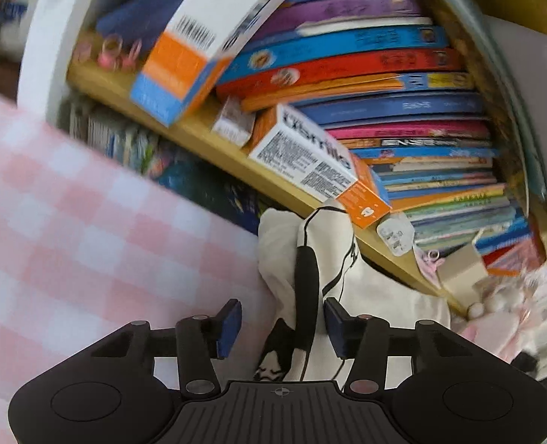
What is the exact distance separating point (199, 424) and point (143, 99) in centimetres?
19.1

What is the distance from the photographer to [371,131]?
25.3 cm

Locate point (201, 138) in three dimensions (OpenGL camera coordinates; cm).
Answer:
(-5.4, 6.2, -19.7)

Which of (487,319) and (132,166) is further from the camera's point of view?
(487,319)

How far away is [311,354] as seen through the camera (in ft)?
0.45

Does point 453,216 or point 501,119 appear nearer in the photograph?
point 501,119

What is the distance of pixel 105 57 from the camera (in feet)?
0.54

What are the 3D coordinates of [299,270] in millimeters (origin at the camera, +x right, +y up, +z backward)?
(16, -29, -166)

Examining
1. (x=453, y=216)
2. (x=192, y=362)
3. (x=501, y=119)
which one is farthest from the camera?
(x=453, y=216)

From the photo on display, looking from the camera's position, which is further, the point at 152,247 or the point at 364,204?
the point at 364,204

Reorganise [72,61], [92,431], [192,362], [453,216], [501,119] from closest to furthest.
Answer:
1. [92,431]
2. [192,362]
3. [72,61]
4. [501,119]
5. [453,216]

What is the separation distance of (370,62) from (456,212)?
24.0 centimetres

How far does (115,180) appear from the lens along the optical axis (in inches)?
6.90

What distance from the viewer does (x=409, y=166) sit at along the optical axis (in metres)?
0.29

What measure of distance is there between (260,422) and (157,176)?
0.24m

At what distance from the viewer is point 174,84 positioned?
0.519ft

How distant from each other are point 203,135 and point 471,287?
0.45m

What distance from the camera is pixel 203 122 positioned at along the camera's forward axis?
8.18 inches

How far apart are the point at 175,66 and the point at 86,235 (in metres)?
0.12

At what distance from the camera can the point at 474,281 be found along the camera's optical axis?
14.04 inches

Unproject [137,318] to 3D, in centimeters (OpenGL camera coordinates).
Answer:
(-7.7, -5.3, -13.7)

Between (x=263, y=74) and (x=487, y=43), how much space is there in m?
0.20

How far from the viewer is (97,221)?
0.497 feet
